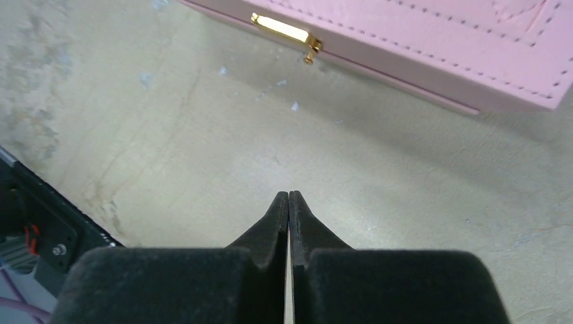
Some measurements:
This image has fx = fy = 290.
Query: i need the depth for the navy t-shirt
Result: The camera can't see the navy t-shirt from here.
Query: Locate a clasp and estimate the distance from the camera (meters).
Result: (284, 30), 0.145 m
